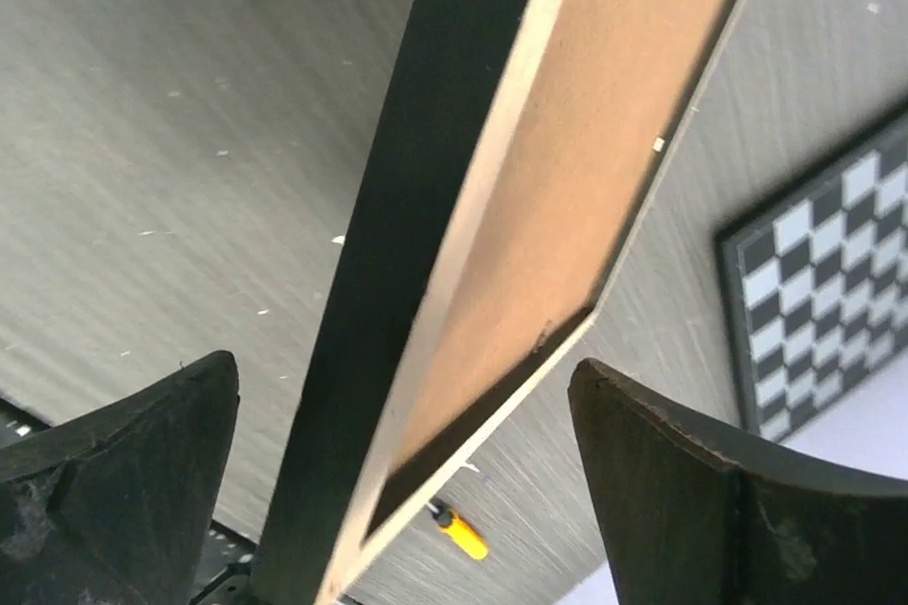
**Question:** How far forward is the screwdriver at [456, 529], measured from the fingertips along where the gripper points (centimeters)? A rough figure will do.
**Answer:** 8 centimeters.

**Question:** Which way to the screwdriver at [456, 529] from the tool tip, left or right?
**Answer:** Right.

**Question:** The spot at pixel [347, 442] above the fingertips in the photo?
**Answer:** No.

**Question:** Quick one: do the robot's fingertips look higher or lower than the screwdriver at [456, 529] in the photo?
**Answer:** Higher.

